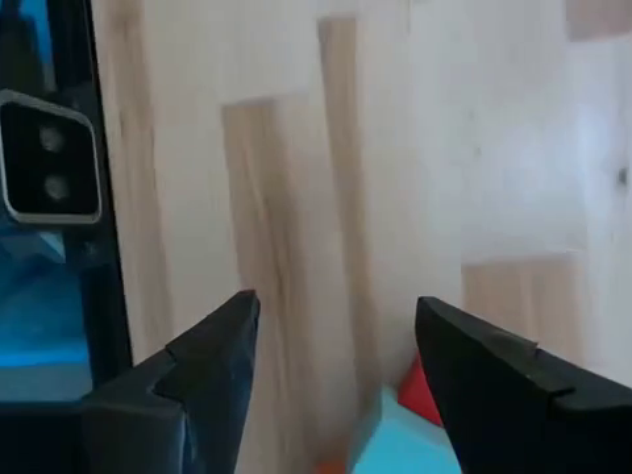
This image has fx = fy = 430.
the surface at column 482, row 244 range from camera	16.1 cm
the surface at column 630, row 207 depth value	15.2 cm
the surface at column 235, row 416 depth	8.7 cm
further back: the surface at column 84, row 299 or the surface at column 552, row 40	The surface at column 84, row 299
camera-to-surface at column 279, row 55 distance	17.2 cm
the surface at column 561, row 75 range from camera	15.5 cm
